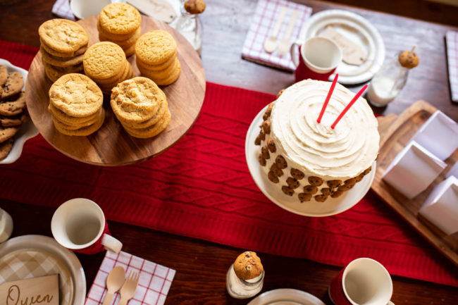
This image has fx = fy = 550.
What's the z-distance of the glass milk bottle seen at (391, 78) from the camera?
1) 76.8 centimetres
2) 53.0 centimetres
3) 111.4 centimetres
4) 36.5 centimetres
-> 3
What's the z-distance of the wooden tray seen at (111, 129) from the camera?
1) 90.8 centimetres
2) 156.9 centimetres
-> 1
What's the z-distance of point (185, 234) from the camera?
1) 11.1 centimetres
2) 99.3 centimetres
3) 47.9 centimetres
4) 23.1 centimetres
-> 2
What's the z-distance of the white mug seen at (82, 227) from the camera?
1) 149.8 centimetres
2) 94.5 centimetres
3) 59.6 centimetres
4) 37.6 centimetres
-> 2
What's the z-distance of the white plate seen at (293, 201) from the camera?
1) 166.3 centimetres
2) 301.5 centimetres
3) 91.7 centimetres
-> 3
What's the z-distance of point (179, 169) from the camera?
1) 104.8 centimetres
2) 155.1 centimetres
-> 1
